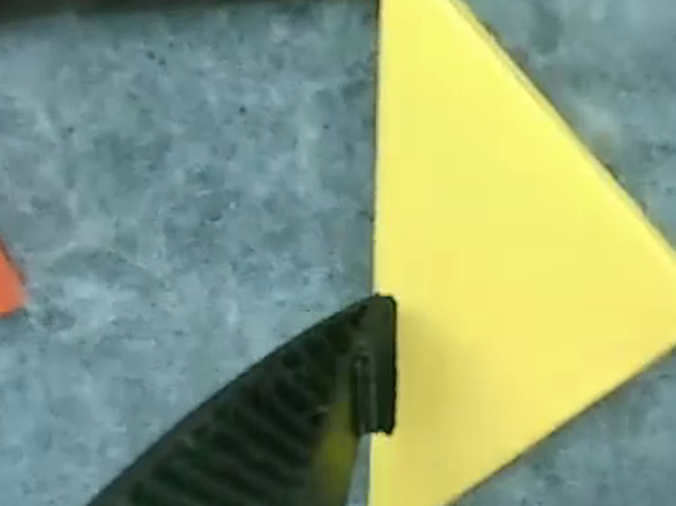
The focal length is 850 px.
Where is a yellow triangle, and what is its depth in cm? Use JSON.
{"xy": [537, 287], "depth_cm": 11.5}
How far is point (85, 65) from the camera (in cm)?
13.1
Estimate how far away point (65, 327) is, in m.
0.143
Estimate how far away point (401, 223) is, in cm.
11.9
